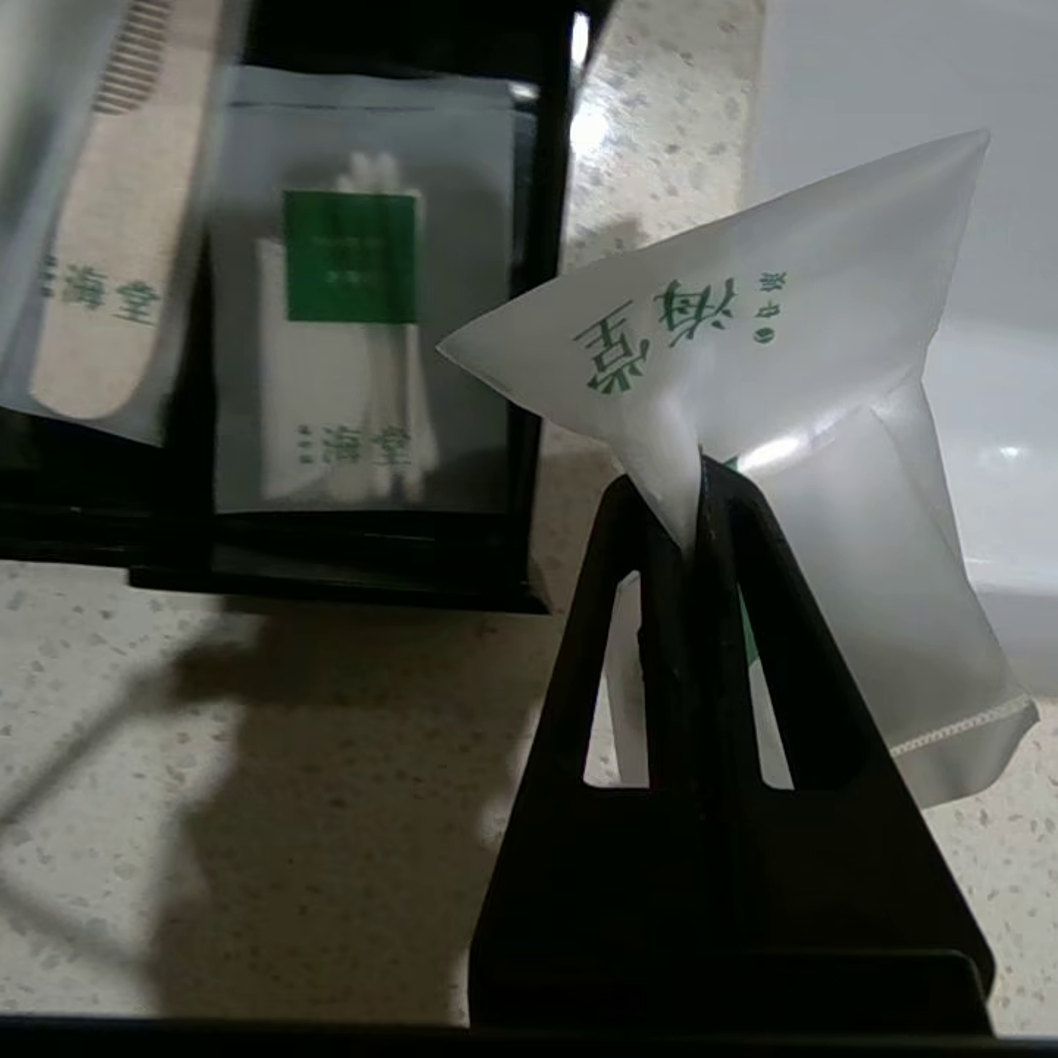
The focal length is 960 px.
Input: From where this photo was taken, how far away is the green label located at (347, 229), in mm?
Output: 221 mm
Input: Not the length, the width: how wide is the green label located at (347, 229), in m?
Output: 0.029 m
